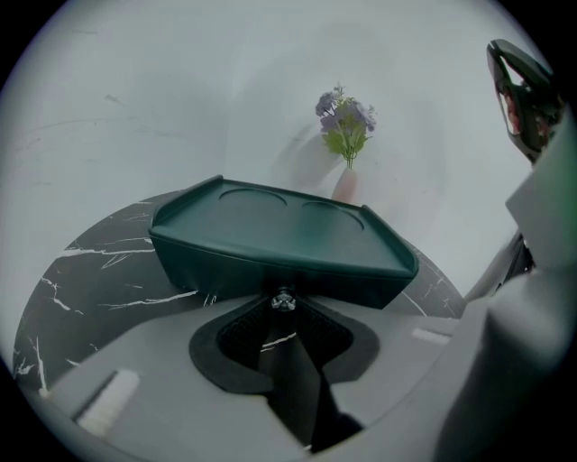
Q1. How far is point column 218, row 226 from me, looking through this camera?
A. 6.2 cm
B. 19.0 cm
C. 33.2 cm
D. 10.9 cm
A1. D. 10.9 cm

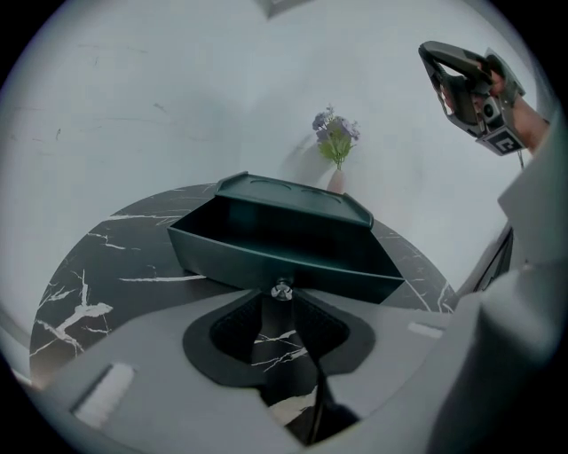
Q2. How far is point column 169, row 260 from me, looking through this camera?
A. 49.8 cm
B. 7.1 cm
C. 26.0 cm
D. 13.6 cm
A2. D. 13.6 cm

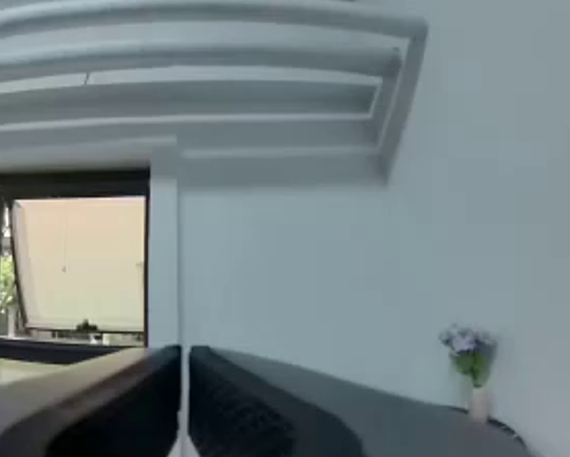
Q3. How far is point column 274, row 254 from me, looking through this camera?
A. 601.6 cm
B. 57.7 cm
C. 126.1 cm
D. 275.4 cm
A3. C. 126.1 cm

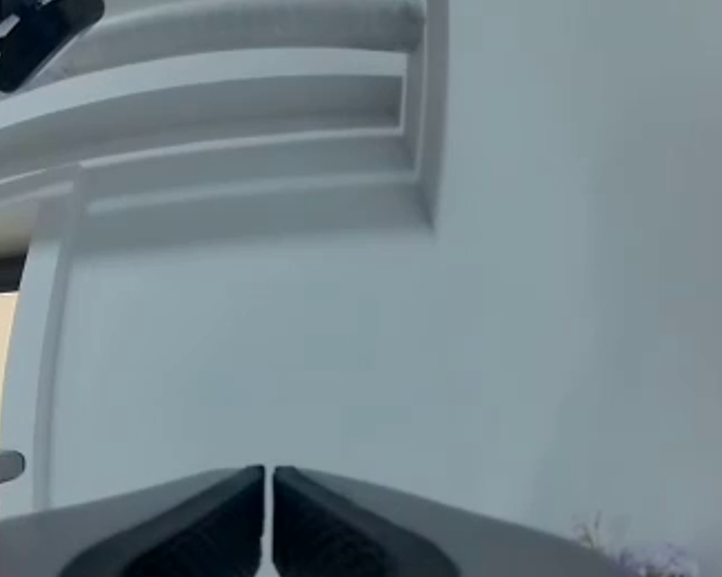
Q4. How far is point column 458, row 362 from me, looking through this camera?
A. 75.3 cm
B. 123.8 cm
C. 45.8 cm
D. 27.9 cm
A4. A. 75.3 cm

